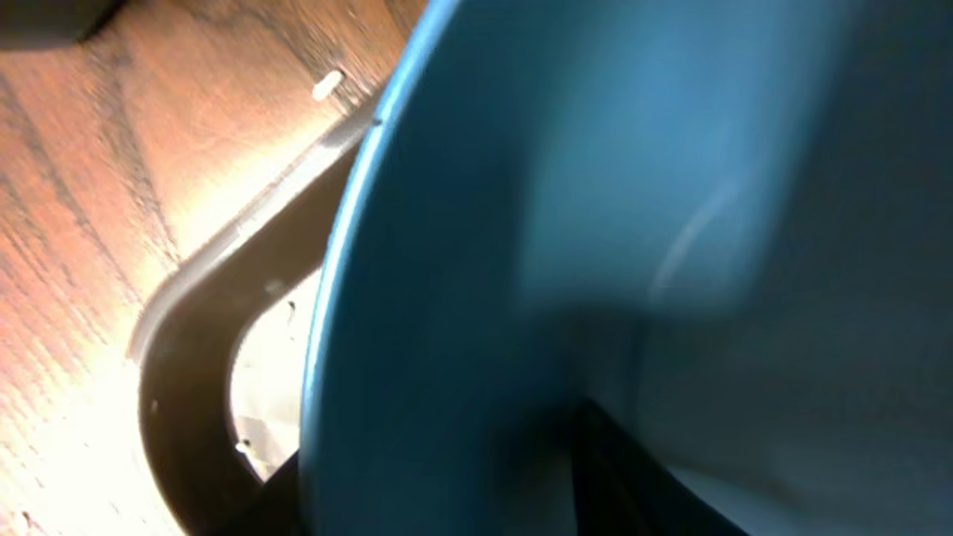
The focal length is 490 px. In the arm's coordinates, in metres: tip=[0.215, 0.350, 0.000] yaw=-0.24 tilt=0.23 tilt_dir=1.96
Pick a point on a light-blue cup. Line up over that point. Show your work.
Light-blue cup: pixel (644, 235)
Going straight down, the gripper lands at: (477, 417)
Gap right in the image ≈ 0.030 m
Gap up in the image ≈ 0.042 m
Image right, in the arm's axes = (cos(yaw), sin(yaw)) = (cos(-0.24), sin(-0.24)) = (0.971, -0.238)
Image up, in the arm's axes = (-sin(yaw), cos(yaw)) = (0.238, 0.971)
Move = gap right · image right + gap up · image up = 0.030 · (0.971, -0.238) + 0.042 · (0.238, 0.971) = (0.039, 0.034) m
New position = tip + move = (0.215, 0.350) + (0.039, 0.034) = (0.254, 0.384) m
Length of the move = √(0.039² + 0.034²) = 0.052 m
Lined up to begin with (within 0.02 m)? 0.052 ≥ 0.02, so no
